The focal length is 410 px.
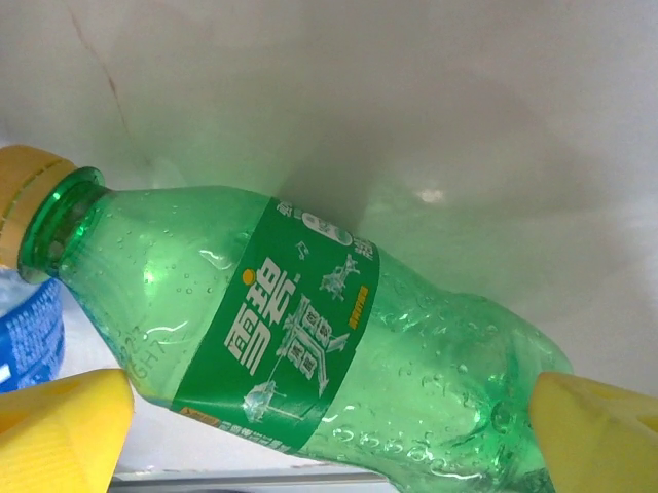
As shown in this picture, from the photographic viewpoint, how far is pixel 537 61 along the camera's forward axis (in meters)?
0.100

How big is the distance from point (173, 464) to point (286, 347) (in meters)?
0.184

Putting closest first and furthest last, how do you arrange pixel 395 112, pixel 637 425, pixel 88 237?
pixel 637 425 → pixel 88 237 → pixel 395 112

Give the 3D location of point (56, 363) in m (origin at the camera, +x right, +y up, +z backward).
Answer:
(-0.094, -0.041, -0.139)

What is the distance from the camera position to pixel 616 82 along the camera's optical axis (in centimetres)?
10.1

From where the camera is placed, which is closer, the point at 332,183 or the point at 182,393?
the point at 182,393

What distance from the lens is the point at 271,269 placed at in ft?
0.276

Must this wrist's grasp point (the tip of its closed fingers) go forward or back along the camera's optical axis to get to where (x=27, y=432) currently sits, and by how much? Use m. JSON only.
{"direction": "back", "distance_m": 0.030}

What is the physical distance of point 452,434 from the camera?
90mm

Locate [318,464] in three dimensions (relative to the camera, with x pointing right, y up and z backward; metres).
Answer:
(-0.005, -0.111, -0.205)

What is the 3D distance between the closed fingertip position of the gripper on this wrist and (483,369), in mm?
36

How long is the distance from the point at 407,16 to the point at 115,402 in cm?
11.2

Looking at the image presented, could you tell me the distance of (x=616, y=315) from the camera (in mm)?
140

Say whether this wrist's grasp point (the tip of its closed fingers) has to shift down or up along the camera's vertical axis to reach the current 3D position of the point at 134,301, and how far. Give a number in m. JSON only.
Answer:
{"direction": "up", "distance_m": 0.022}

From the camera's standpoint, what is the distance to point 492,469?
92mm

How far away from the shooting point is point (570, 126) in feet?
0.354

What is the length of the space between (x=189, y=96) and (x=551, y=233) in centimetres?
11.6

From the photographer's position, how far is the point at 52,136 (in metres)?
0.122

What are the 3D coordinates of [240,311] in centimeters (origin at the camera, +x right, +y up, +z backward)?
(-1.8, -1.3, -8.1)

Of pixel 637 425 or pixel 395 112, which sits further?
pixel 395 112

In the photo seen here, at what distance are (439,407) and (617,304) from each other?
0.297 feet

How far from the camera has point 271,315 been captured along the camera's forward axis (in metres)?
0.083

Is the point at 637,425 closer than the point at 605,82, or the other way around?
the point at 637,425

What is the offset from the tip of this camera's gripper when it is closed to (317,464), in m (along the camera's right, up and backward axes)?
(-0.006, -0.078, -0.111)

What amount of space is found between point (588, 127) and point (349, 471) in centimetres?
18.6

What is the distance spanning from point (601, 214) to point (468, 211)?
0.130 ft

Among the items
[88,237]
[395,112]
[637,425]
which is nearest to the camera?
[637,425]
